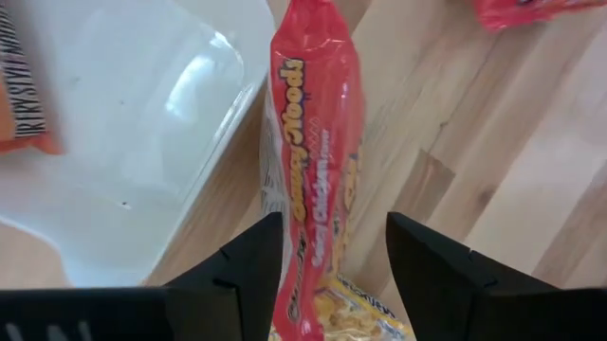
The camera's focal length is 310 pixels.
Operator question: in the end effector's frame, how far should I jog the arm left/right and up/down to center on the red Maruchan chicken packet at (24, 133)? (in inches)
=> left: 6.0, then up: 0.9
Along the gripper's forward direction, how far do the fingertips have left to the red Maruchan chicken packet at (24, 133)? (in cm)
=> 5.5
